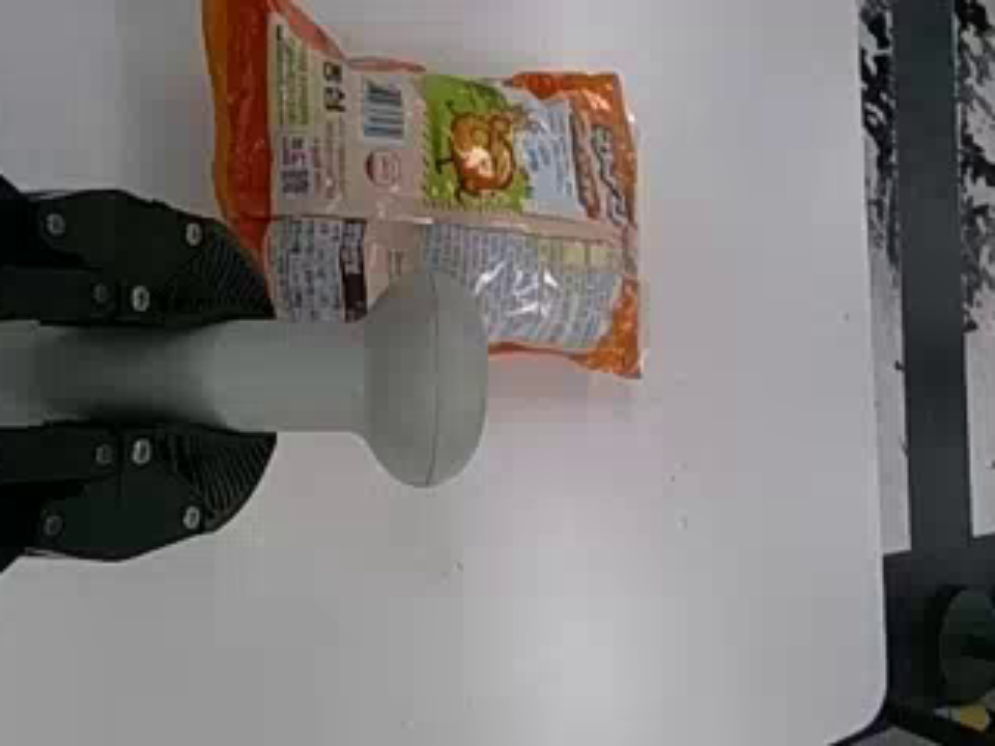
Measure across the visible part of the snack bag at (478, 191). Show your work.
Actual size: about 20.7 cm
Edge pixels: (219, 147), (636, 219)
Size in pixels = sqrt((636 - 219)^2 + (219 - 147)^2) = 423 px
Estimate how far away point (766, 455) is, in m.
0.477
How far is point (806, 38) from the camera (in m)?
0.522
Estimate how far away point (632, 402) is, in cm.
42.0
